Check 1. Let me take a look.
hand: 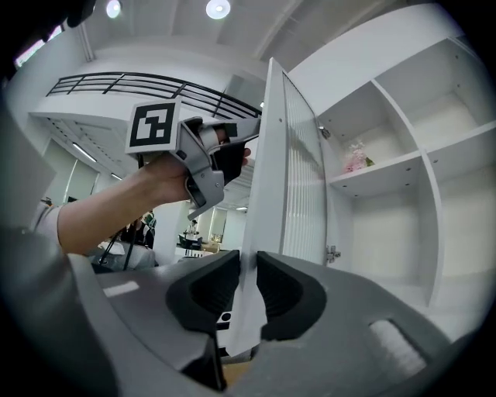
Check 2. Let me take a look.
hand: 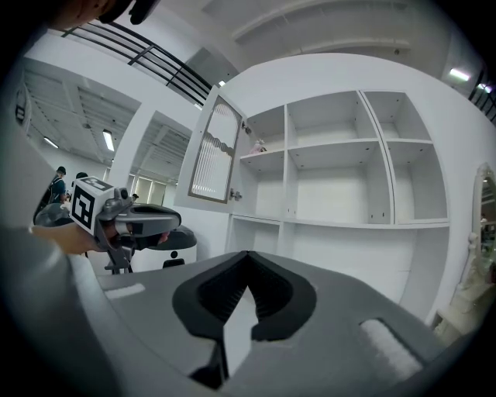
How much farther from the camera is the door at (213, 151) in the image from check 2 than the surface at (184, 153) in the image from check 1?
0.391 meters
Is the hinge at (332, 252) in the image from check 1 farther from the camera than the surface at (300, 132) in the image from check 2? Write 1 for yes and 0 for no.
0
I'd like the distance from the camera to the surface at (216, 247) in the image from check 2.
0.943 meters
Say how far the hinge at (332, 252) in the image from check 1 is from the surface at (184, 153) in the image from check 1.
0.384 meters
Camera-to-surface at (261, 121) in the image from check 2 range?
0.716 meters
